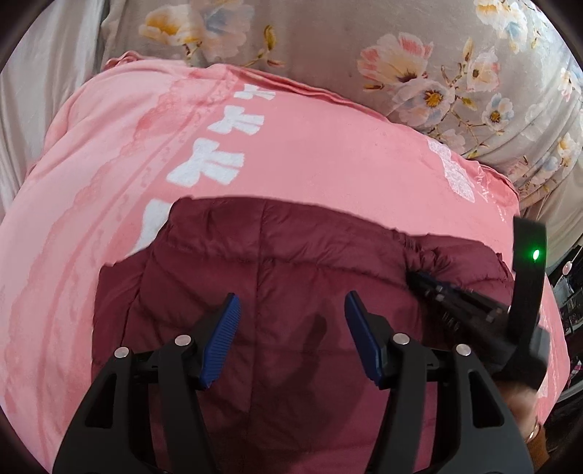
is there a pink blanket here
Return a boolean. true
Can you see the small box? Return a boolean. false
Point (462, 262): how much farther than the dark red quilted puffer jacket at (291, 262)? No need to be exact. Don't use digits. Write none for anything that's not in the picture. five centimetres
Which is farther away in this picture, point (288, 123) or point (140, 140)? point (288, 123)
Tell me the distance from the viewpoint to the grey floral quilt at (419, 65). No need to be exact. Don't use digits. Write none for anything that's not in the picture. thirty-seven centimetres
